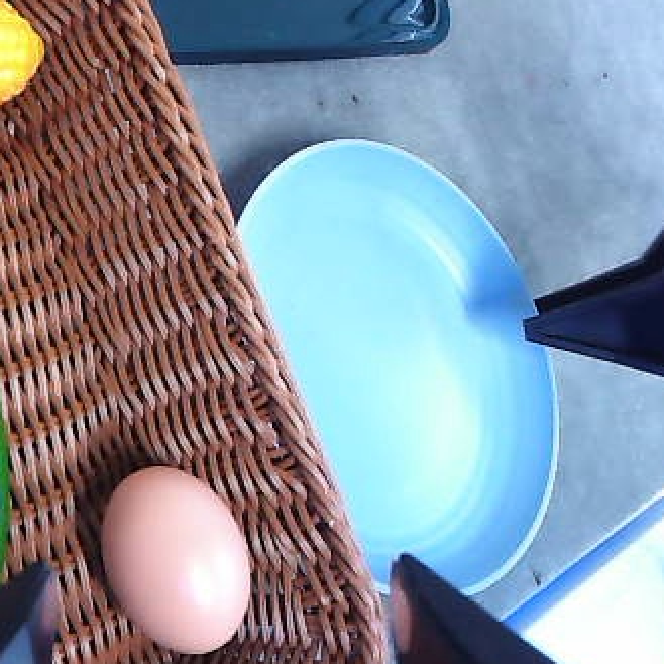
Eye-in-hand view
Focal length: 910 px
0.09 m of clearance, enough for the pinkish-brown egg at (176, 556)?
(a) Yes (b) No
(a)
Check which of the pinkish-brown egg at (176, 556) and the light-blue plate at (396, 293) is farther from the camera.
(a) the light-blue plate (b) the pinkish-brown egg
(a)
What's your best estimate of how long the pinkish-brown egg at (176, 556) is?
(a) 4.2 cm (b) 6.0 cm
(b)
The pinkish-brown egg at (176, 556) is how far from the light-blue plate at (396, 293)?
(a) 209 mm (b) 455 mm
(a)
